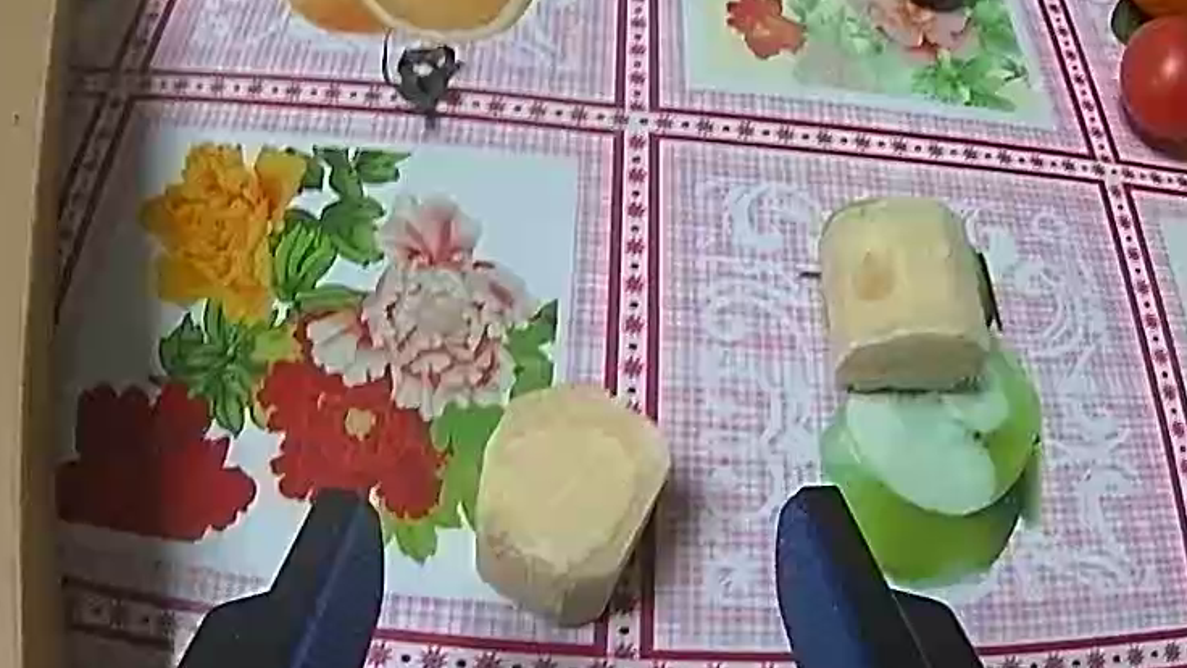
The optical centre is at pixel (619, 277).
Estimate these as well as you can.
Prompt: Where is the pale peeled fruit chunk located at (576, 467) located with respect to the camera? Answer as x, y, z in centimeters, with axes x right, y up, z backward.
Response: (0.0, -3.3, -15.3)

